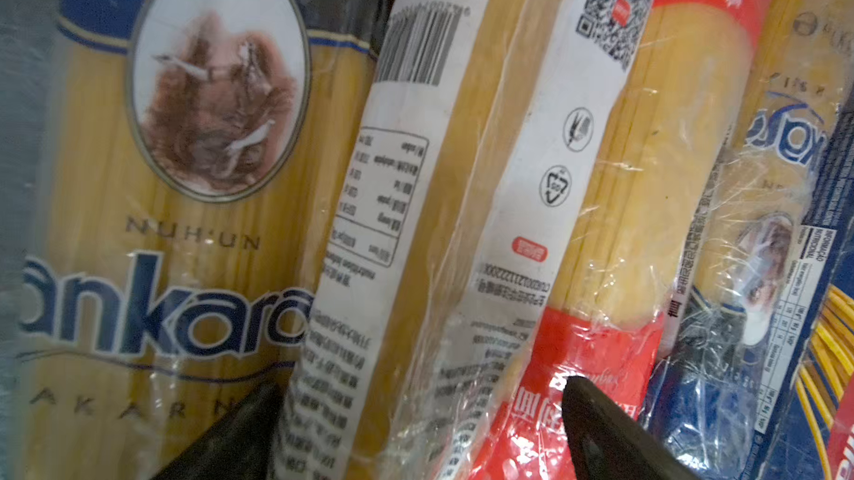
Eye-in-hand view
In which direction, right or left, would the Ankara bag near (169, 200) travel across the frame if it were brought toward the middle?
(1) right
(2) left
(1) right
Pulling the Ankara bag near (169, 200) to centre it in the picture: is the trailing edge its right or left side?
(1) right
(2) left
(2) left
